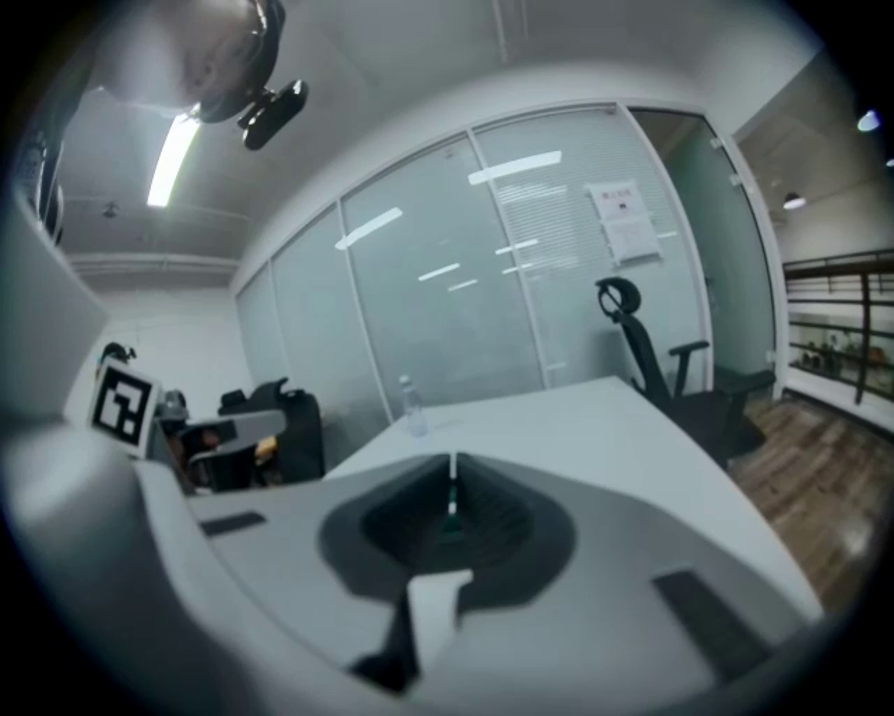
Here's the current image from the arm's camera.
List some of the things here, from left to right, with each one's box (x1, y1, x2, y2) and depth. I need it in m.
black office chair: [237, 378, 325, 484], 0.737 m
clear plastic bottle: [400, 375, 427, 436], 0.748 m
white paper notice: [587, 180, 661, 264], 0.843 m

